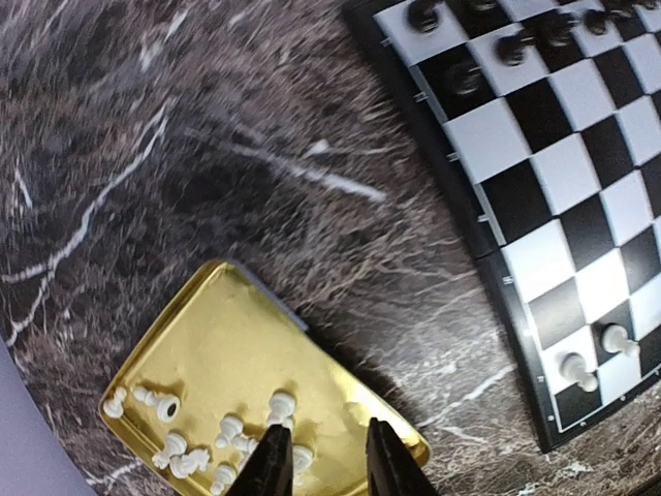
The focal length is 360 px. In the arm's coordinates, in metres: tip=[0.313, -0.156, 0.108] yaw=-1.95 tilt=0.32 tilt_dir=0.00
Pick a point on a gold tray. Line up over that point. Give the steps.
Gold tray: at (223, 346)
Where the gripper would land: (350, 327)
Gap right in the picture: about -0.075 m
Gap up in the picture: about -0.015 m
Picture right, in the arm's axes = (cos(yaw), sin(yaw)) = (cos(-1.95), sin(-1.95)) = (-0.370, -0.929)
Picture up, in the arm's axes = (-sin(yaw), cos(yaw)) = (0.929, -0.370)
Move = gap right * picture right + gap up * picture up = -0.075 * (-0.370, -0.929) + (-0.015) * (0.929, -0.370) = (0.014, 0.075) m
Target = tip + move = (0.313, -0.156) + (0.014, 0.075) = (0.327, -0.081) m
Length of the move = sqrt(0.014^2 + 0.075^2) = 0.076 m
Lined up before the move (within 0.02 m)? 0.076 >= 0.02, so no
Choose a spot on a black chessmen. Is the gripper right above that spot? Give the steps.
Black chessmen: at (423, 18)
Where the gripper would land: (350, 327)
Gap right in the picture: about 0.040 m
Gap up in the picture: about 0.156 m
Picture right, in the arm's axes = (cos(yaw), sin(yaw)) = (cos(-1.95), sin(-1.95)) = (-0.370, -0.929)
Picture up, in the arm's axes = (-sin(yaw), cos(yaw)) = (0.929, -0.370)
Move = gap right * picture right + gap up * picture up = 0.040 * (-0.370, -0.929) + 0.156 * (0.929, -0.370) = (0.130, -0.095) m
Target = tip + move = (0.313, -0.156) + (0.130, -0.095) = (0.443, -0.251) m
Length of the move = sqrt(0.130^2 + (-0.095)^2) = 0.161 m
Lined up (within 0.02 m)? 0.161 >= 0.02, so no
